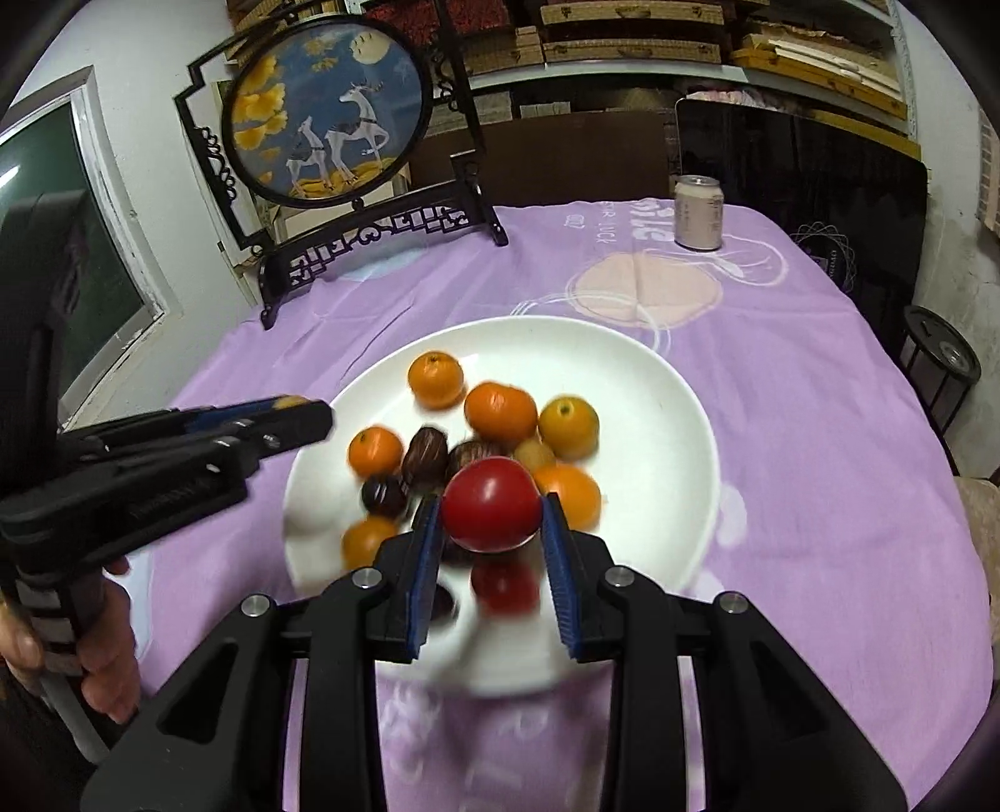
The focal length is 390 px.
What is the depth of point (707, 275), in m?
0.349
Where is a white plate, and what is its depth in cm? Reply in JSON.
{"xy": [654, 466], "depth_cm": 20.4}
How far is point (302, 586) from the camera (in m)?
0.166
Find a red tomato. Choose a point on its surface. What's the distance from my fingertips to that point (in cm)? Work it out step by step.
Where the fingertips would meet: at (498, 514), depth: about 12.9 cm
Red tomato: at (491, 503), depth: about 10.9 cm
Forward = object depth - fingertip depth = 10.9 - 12.9 = -2.0 cm
Right of the fingertips: about -0.2 cm
Down from the fingertips: about -0.9 cm
Total distance = sqrt(forward^2 + right^2 + down^2) = sqrt((-2.0)^2 + (-0.2)^2 + (-0.9)^2) = 2.2 cm
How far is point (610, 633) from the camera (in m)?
0.064
